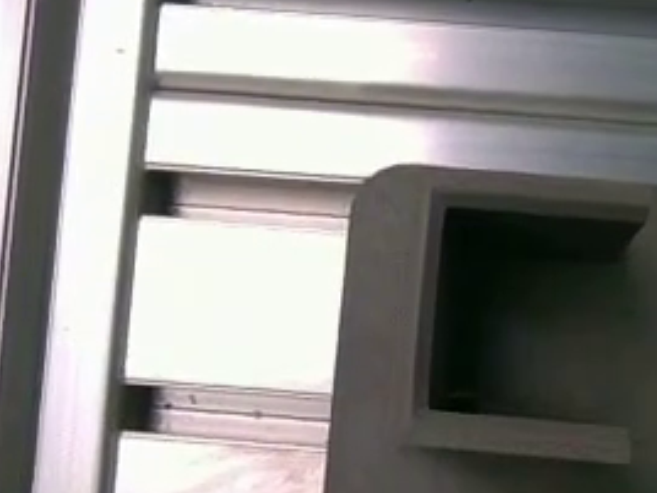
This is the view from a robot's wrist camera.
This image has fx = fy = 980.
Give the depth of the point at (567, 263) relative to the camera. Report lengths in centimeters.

17

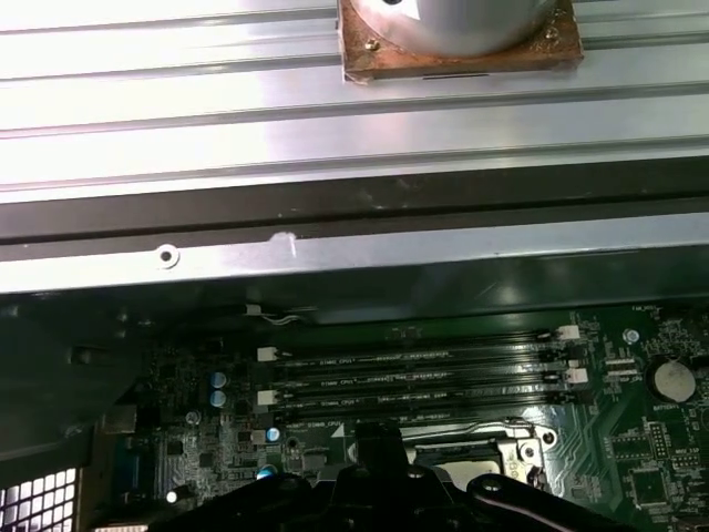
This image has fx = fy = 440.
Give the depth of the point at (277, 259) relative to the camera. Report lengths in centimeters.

9

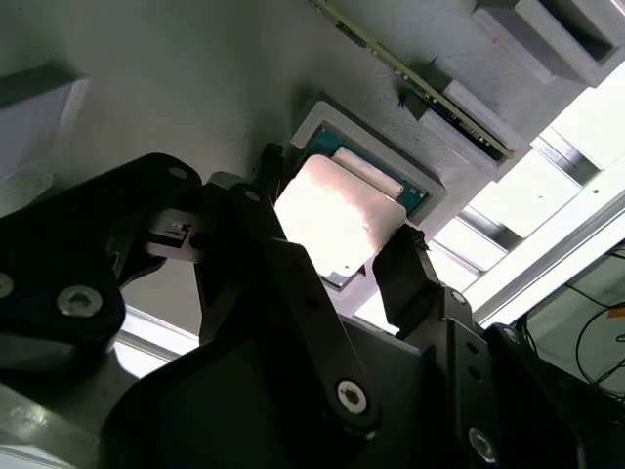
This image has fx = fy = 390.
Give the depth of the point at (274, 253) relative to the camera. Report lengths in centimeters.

9

